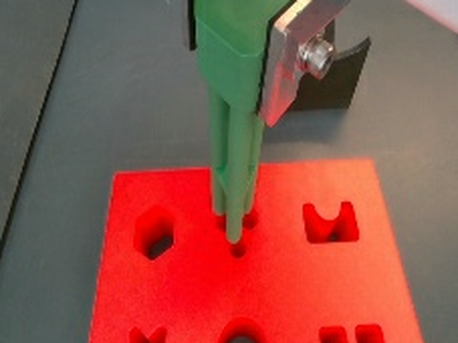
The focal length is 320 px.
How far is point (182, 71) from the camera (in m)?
0.402
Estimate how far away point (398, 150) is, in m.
0.335
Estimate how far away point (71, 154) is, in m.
0.353
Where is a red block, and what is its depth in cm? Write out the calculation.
Position in the image: (315, 279)
Opposite edges: (99, 273), (402, 273)
Size in the image = 402 − 99 = 303 px
Physical size ≈ 22.6 cm
Distance from the camera = focal length × physical size ÷ size in the image = 320 × 22.6 ÷ 303 = 23.9 cm
